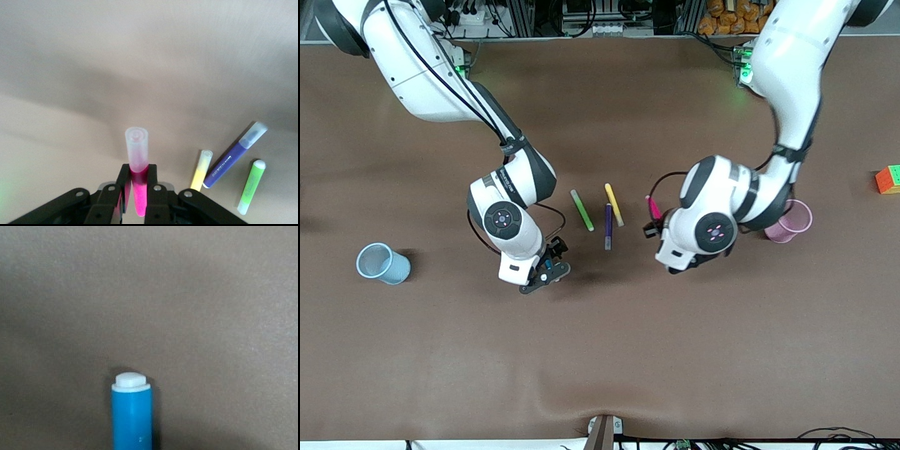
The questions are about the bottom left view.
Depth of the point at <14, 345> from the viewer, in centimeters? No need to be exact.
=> 16
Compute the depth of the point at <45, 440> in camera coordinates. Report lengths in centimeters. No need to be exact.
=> 16
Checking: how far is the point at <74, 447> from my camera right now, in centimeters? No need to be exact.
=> 16
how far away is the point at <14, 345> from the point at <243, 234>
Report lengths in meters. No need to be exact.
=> 0.10
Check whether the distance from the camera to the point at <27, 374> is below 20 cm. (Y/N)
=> Y
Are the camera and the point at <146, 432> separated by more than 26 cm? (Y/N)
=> N
